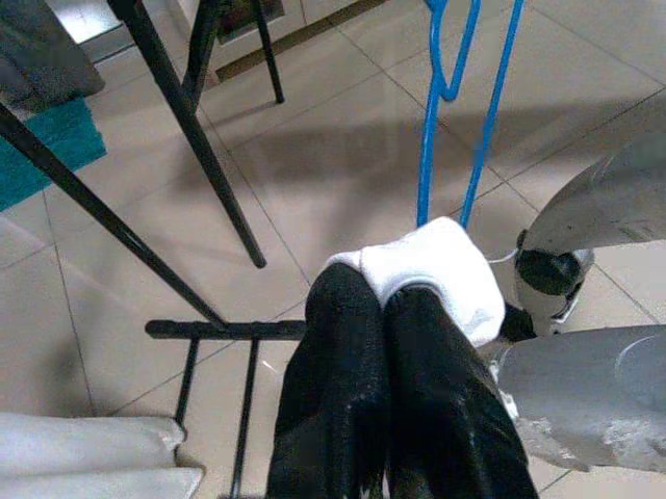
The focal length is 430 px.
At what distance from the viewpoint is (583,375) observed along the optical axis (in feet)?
0.961

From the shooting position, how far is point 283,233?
1.081 meters

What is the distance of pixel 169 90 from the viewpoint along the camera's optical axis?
0.610 meters

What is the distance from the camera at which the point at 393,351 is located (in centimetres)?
7.0

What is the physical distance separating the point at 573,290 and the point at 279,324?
22.82 inches

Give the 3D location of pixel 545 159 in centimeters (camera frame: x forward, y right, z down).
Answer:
(107.8, 54.4, -23.1)

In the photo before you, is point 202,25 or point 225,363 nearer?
point 202,25

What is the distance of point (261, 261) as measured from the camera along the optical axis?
102.6 cm

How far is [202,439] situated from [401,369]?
3.059 feet

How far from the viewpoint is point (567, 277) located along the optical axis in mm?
545

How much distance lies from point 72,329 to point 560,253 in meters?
1.080

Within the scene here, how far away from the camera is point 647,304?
2.834 ft

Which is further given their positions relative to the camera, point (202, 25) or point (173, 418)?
point (173, 418)

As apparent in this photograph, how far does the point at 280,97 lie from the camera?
1.327 metres

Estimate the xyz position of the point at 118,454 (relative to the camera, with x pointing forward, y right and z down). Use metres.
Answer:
(0.651, -0.336, 0.320)

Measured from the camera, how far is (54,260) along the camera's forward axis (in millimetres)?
1154

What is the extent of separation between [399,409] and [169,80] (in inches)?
25.31

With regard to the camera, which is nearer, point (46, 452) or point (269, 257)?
point (46, 452)

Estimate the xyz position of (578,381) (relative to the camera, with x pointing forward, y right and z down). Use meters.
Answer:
(0.294, 0.172, 0.093)

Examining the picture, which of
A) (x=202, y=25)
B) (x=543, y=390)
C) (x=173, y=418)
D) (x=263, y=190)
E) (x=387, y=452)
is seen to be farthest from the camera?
(x=263, y=190)

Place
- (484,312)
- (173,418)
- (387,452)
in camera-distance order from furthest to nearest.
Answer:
(173,418)
(484,312)
(387,452)

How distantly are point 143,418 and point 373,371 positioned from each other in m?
0.819

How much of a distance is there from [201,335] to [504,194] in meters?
0.804
